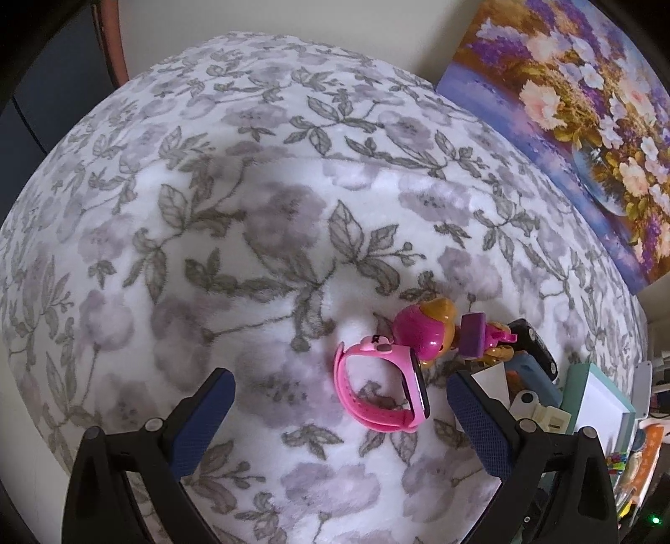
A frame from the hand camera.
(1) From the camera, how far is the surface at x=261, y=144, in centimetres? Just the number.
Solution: 20.1
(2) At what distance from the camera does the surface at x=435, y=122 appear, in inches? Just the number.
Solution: 10.2
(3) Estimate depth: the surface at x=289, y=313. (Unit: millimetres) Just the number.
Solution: 164
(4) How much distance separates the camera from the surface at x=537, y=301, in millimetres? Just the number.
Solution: 205
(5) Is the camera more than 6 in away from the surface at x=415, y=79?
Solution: yes
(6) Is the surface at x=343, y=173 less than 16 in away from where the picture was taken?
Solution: yes
